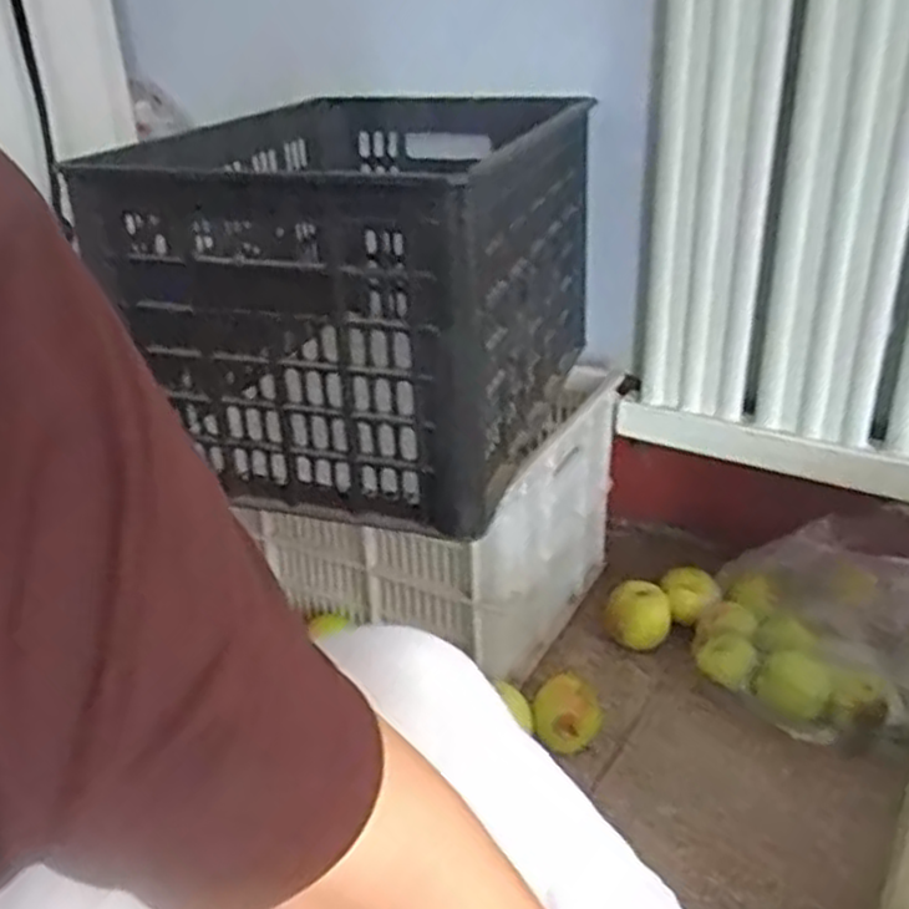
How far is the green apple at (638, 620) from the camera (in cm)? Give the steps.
Edge pixels: (638, 579), (638, 652)
Real span ≈ 8.3 cm
Apparent span = 652 - 579 = 73 px
Focal length ≈ 900 px
Depth = focal length * real span / apparent span = 900 * 8.3 / 73 = 102.3 cm
